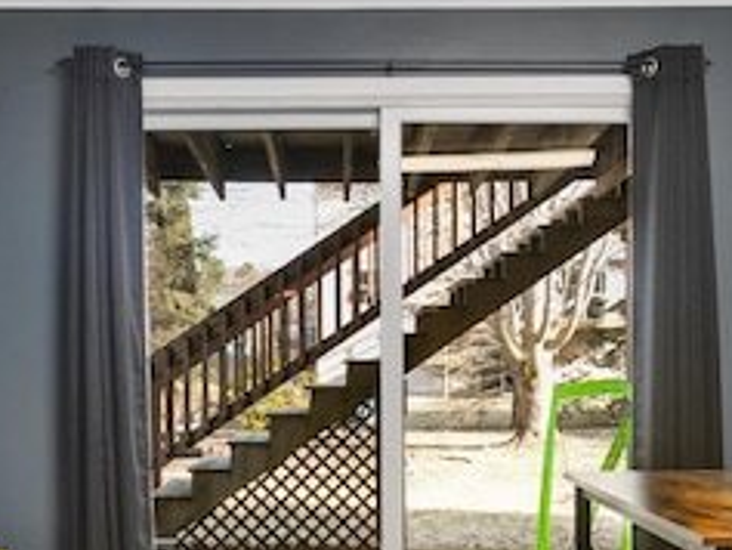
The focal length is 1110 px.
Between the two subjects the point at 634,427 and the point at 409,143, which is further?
the point at 409,143

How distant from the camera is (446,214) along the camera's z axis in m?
5.44

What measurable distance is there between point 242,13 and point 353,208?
3.54ft

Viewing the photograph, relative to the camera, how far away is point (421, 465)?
4.61 m

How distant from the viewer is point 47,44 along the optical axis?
3.82m

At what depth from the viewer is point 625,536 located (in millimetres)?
3631

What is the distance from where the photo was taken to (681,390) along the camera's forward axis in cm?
364

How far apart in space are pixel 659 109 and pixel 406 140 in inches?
36.4

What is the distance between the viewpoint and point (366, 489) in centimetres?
598

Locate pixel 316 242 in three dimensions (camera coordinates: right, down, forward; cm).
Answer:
(-22, -14, 504)

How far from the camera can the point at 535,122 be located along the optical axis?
12.8 ft

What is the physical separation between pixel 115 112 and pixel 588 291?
2.50 metres

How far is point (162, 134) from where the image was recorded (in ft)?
13.8

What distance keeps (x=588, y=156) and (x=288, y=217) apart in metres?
1.53

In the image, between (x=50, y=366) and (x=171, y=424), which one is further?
(x=171, y=424)

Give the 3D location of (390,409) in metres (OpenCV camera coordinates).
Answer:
(0.09, 0.47, 3.83)

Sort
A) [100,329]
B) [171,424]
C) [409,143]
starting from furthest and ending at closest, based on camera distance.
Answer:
[171,424] > [409,143] > [100,329]

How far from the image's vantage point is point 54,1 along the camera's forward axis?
12.5 ft

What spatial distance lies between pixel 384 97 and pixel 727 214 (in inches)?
48.7

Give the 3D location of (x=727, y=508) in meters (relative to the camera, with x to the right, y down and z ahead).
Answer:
(0.66, 0.43, 2.00)

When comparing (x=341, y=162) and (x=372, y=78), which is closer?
(x=372, y=78)

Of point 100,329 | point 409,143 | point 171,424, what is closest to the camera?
point 100,329

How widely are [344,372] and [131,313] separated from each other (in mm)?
2119
